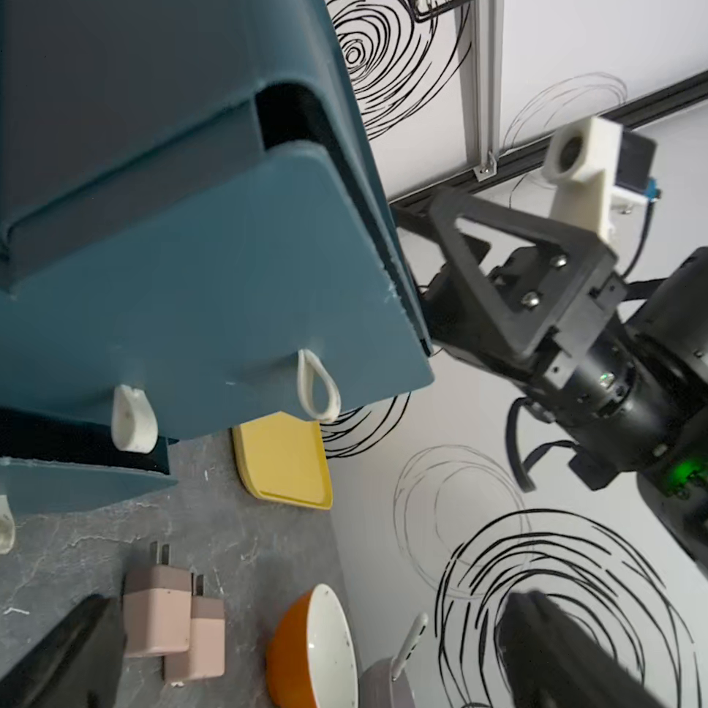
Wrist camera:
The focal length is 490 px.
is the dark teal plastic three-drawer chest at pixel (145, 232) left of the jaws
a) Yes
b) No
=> a
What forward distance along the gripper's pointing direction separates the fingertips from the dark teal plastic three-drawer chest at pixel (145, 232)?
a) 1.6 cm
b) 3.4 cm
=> b
